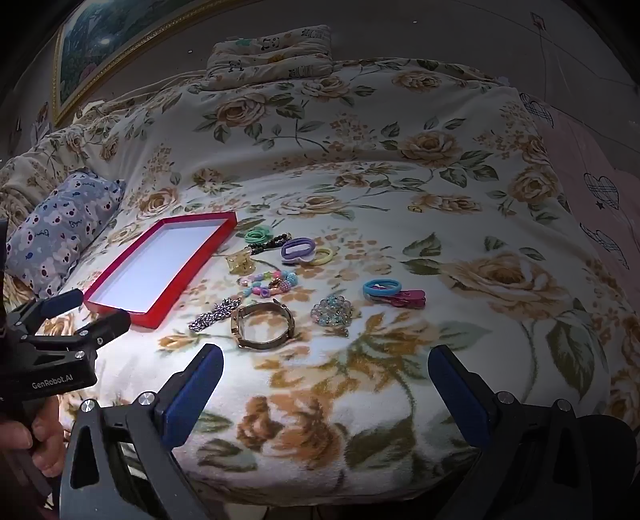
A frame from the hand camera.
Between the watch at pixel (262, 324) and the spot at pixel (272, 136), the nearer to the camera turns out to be the watch at pixel (262, 324).
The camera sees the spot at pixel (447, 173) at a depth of 57.5 centimeters.
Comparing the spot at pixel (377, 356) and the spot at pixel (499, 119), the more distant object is the spot at pixel (499, 119).
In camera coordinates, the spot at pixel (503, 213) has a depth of 41.1 centimeters.
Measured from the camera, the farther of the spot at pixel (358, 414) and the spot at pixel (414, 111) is the spot at pixel (414, 111).
